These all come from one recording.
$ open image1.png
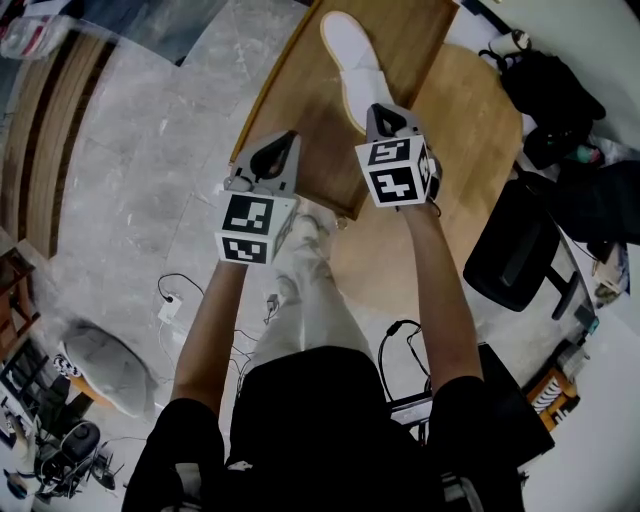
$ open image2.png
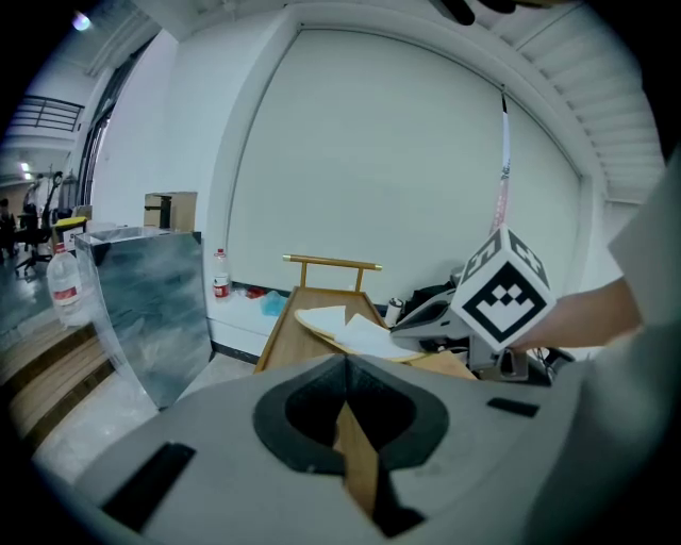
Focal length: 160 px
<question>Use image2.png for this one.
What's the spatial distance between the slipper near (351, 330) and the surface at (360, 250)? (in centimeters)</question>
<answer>66.3 cm</answer>
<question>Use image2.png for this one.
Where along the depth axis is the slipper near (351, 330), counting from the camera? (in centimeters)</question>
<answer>26.9 cm</answer>
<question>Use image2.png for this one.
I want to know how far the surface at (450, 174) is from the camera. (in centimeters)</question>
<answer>78.6 cm</answer>
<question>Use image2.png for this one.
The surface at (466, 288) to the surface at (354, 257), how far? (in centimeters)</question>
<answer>79.0 cm</answer>
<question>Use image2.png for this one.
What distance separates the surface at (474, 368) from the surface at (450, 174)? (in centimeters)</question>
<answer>110.8 cm</answer>
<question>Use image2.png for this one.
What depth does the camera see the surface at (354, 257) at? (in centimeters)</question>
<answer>89.7 cm</answer>
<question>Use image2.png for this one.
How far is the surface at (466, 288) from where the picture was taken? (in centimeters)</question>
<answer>11.4 cm</answer>
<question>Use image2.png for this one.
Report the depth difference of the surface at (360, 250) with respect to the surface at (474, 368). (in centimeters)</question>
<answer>76.6 cm</answer>
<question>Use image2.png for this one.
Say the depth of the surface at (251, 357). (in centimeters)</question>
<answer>87.2 cm</answer>
